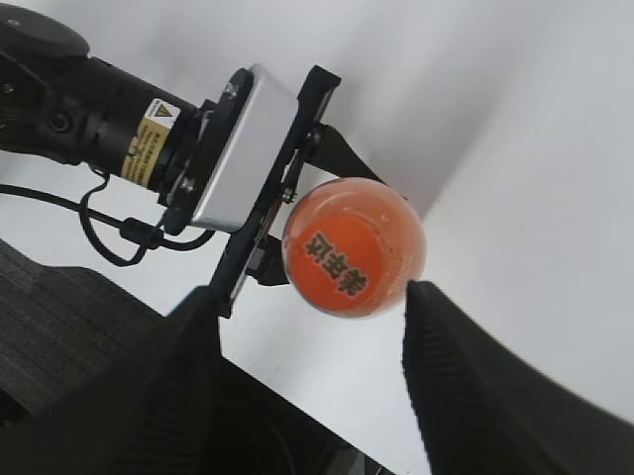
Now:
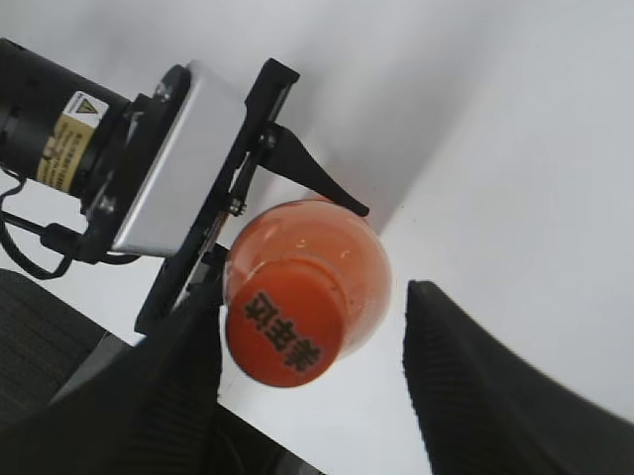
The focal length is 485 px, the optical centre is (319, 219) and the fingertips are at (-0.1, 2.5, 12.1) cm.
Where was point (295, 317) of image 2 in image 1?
[346, 252]
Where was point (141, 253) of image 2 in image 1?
[214, 227]
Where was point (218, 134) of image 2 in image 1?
[275, 124]
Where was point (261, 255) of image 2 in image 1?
[314, 217]
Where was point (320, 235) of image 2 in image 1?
[363, 201]
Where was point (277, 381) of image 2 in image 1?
[332, 305]
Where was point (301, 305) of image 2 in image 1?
[351, 242]
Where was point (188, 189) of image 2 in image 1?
[252, 170]
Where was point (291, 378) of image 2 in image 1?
[344, 301]
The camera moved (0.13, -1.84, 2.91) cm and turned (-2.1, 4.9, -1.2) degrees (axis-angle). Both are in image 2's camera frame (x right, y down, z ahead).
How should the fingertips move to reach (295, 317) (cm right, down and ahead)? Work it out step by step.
Same point in image 1: (346, 252)
Lens distortion: small
Corrected for the turn = (346, 252) rotated by (2.1, -4.9, 1.2) degrees = (304, 234)
Parallax in y = 234 - 317 = -83 px
Pixels from centre = 234 - 219 = 15 px
Depth = (focal length * move down - pixels from centre * move ahead) / parallax = (485 * (-1.84) - 15 * 2.91) / (-83) = (-892.4 - 43.65) / (-83) = -936.05 / (-83) = 11.3 cm
Right of the camera = (x - centre x) * depth / focal length = (295 - 319) * 11.3 / 485 = -0.6 cm
Down from the camera = (y - centre y) * depth / focal length = (317 - 219) * 11.3 / 485 = 2.3 cm
Offset = (right, down, depth) - fingertips = (-0.6, 2.3, 11.3) - (-0.1, 2.5, 12.1) = (-0.5, -0.2, -0.8) cm
Would the fingertips close on that exact spot? yes
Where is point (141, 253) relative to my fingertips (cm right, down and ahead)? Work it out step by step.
Same point in image 1: (214, 227)
Lens distortion: small
Corrected for the turn = (214, 227) rotated by (2.1, -4.9, 1.2) degrees = (170, 206)
Parallax in y = 206 - 253 = -47 px
Pixels from centre = 206 - 219 = -13 px
Depth = (focal length * move down - pixels from centre * move ahead) / parallax = (485 * (-1.84) - (-13) * 2.91) / (-47) = (-892.4 - (-37.83)) / (-47) = -854.57 / (-47) = 18.2 cm
Right of the camera = (x - centre x) * depth / focal length = (141 - 319) * 18.2 / 485 = -6.7 cm
Down from the camera = (y - centre y) * depth / focal length = (253 - 219) * 18.2 / 485 = 1.3 cm
Offset = (right, down, depth) - fingertips = (-6.7, 1.3, 18.2) - (-0.1, 2.5, 12.1) = (-6.6, -1.2, 6.1) cm
Would the fingertips close on that exact spot? no
